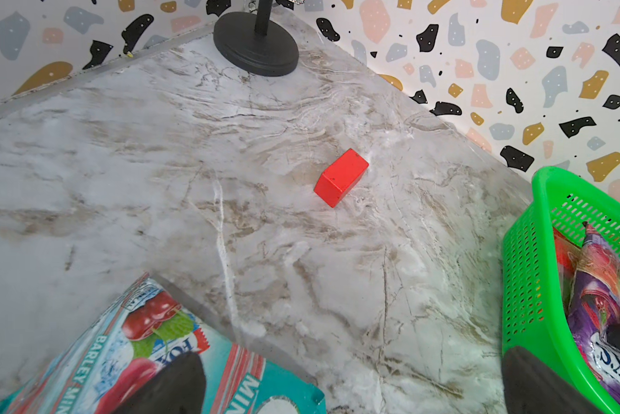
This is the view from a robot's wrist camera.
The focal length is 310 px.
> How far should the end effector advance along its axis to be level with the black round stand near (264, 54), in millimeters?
About 355 millimeters, forward only.
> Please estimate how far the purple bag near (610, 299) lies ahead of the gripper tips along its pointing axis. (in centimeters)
It's 14.4 centimeters.
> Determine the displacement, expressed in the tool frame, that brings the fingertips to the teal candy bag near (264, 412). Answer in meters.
The gripper should go 0.052 meters left, 0.104 meters down and 0.045 meters forward.
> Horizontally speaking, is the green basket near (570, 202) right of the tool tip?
yes
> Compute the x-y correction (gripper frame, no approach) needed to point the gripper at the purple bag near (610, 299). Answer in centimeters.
To center the purple bag near (610, 299) on the tool axis, the gripper moves 23.2 centimeters right and 12.0 centimeters down.
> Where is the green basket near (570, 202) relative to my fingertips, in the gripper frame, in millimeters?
Measured from the fingertips in the tool frame, the green basket near (570, 202) lies 263 millimeters right, 93 millimeters down and 265 millimeters forward.
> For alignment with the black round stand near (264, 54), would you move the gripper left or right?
Should be left.
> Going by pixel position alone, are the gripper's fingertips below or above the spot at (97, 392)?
The gripper's fingertips appear above the spot at (97, 392) in the 2D image.
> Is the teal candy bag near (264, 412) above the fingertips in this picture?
No.
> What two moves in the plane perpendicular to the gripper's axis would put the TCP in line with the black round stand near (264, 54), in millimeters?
Move 111 millimeters left and 54 millimeters up.
